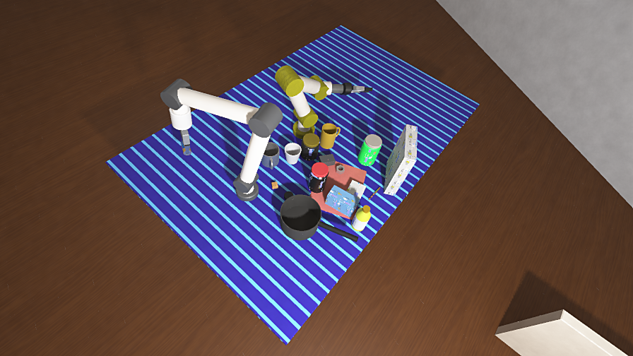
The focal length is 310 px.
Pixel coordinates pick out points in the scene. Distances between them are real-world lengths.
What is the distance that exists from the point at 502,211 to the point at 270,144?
76.35 inches

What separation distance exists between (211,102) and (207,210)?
51.4 centimetres

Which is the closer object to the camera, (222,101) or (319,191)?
(222,101)

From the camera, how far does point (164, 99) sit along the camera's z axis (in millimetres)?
1088

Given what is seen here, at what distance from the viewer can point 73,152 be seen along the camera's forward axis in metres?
2.234

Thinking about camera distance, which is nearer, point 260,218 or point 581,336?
point 260,218

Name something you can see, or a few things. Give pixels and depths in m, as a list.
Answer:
- mug (326, 138): 1.539 m
- cup (292, 151): 1.528 m
- jar (369, 150): 1.465 m
- box (356, 188): 1.451 m

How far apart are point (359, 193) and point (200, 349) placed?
1.194 m

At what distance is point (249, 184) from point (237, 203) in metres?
0.135

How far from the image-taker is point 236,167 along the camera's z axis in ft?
4.832

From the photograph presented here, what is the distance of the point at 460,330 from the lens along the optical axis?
187.3 cm

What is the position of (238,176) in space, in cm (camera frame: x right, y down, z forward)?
(-32.4, -0.4, 129.2)

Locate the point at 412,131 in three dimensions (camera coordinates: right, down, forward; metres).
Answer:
(0.414, -0.200, 1.347)

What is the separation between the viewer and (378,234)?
2.166 metres

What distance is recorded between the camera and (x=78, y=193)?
2068mm

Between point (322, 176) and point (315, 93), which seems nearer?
point (322, 176)

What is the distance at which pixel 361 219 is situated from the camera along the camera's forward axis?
1.272 m

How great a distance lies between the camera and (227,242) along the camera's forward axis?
1.263 meters
